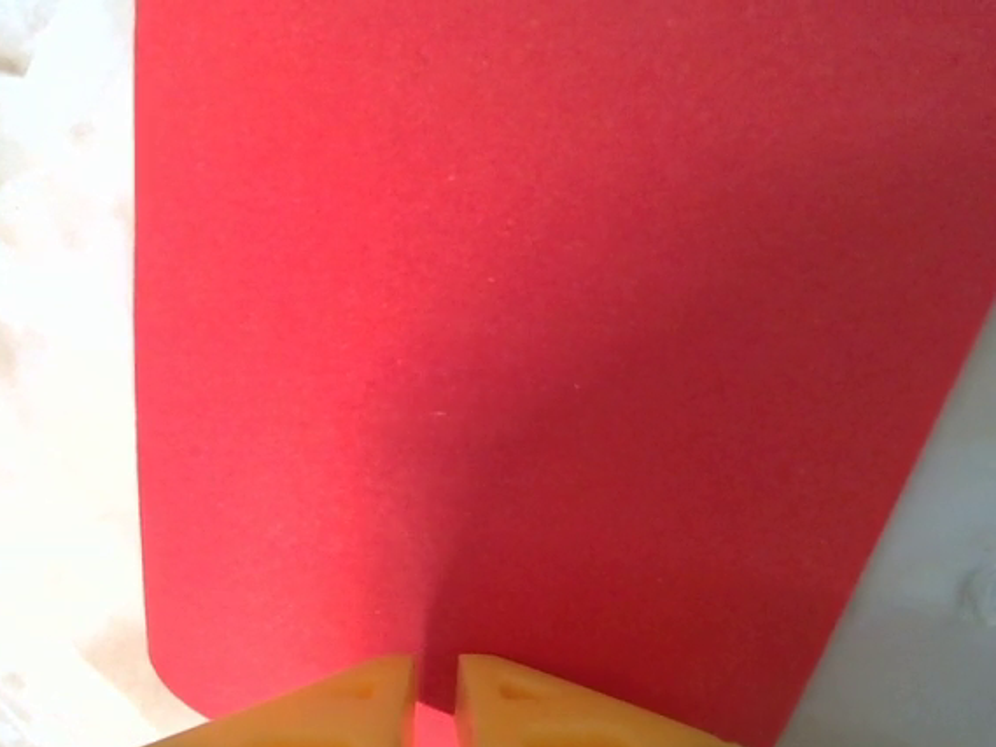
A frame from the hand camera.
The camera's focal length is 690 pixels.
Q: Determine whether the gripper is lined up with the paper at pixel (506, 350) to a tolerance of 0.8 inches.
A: Nope
